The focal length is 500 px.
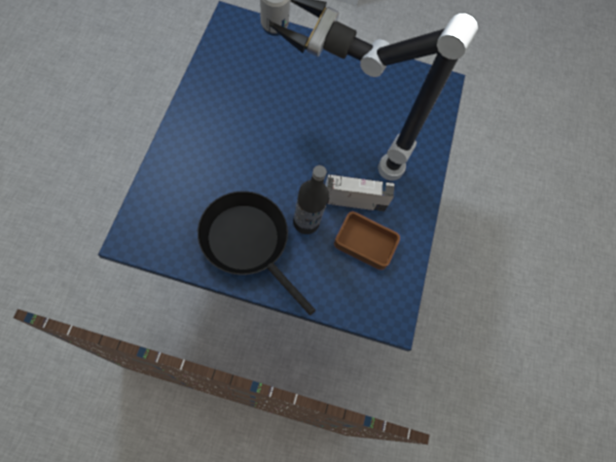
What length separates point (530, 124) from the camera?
249.5cm

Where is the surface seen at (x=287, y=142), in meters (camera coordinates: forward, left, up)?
(1.489, 0.061, 0.266)

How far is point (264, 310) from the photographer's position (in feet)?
6.601

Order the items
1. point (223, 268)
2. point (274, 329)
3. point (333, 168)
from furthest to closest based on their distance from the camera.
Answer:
point (274, 329)
point (333, 168)
point (223, 268)

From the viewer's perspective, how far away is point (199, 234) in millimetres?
1313

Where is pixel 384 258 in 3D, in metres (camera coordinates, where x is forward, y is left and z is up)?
(1.383, -0.214, -0.076)

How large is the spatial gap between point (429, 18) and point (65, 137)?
1.940m

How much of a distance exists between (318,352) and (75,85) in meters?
1.645

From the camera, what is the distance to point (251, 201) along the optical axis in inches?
54.55

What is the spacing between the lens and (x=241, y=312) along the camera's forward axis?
6.560ft

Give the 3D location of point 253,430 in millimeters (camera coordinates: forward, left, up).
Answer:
(1845, 202, -741)

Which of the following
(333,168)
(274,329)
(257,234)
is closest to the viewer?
(257,234)

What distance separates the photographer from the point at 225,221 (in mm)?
1372

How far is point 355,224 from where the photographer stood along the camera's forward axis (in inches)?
55.57

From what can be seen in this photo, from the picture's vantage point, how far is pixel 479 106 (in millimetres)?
2503

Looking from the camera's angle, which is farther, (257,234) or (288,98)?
(288,98)

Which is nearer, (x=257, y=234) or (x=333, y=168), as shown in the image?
(x=257, y=234)

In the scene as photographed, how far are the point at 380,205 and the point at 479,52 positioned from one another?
166.7cm

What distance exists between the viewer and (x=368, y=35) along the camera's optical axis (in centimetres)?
259.5

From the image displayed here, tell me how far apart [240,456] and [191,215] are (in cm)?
97.2

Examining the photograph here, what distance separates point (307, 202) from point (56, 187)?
1399 mm

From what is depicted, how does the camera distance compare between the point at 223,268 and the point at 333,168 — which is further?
the point at 333,168

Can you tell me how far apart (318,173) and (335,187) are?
8.78 inches
